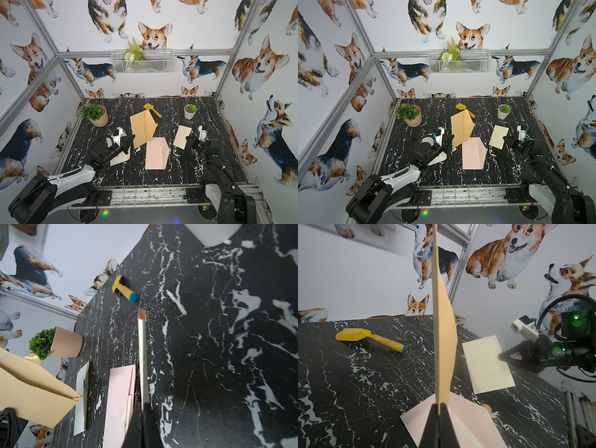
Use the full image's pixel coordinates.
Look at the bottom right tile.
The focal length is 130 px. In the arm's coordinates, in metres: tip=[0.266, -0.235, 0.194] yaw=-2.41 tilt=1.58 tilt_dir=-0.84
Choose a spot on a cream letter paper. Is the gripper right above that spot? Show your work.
Cream letter paper: at (485, 364)
Spot straight below the gripper: (440, 410)
Error right in the picture ≈ 0.158 m
Error up in the picture ≈ 0.221 m
Picture right, in the arm's axes = (cos(yaw), sin(yaw)) = (cos(-2.41), sin(-2.41)) = (-0.744, -0.668)
Picture up, in the arm's axes = (-sin(yaw), cos(yaw)) = (0.668, -0.744)
Move = error right × picture right + error up × picture up = 0.158 × (-0.744, -0.668) + 0.221 × (0.668, -0.744) = (0.030, -0.270) m
Target = tip + move = (0.266, -0.235) + (0.030, -0.270) = (0.296, -0.505) m
Length of the move = √(0.030² + (-0.270)²) = 0.272 m
Lined up (within 0.02 m)? 0.272 ≥ 0.02, so no
